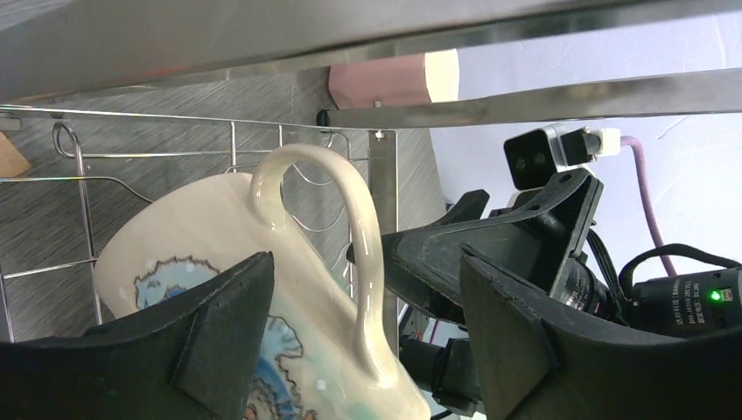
**Moving from the handle @ (372,349) to the wooden block @ (14,164), does the horizontal pixel coordinate increase?**
no

**If the wooden block @ (14,164) were nudged away from the picture's centre line, which way would it travel, left or right?**
left

**If this image loads line by line from the bottom up, which of the cream mug @ (346,352) or the wooden block @ (14,164) appears on screen first?**
the cream mug

**Turn the image upside down: which of the handle @ (372,349) or the wooden block @ (14,164) would now appear lower?**
the wooden block

